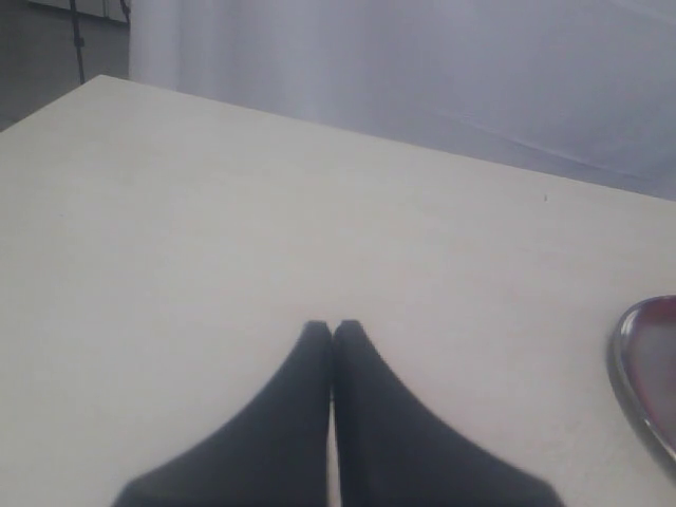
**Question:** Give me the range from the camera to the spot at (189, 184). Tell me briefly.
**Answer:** The z-distance from the camera to the spot at (189, 184) is 50.2 cm.

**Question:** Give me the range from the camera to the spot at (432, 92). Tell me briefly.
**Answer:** The z-distance from the camera to the spot at (432, 92) is 93.7 cm.

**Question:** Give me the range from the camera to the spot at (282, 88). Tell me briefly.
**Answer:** The z-distance from the camera to the spot at (282, 88) is 91.7 cm.

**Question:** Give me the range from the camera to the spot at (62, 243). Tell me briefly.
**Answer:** The z-distance from the camera to the spot at (62, 243) is 40.1 cm.

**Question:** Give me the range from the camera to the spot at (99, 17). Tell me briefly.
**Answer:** The z-distance from the camera to the spot at (99, 17) is 308.6 cm.

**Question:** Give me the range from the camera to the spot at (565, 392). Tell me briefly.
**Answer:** The z-distance from the camera to the spot at (565, 392) is 36.0 cm.

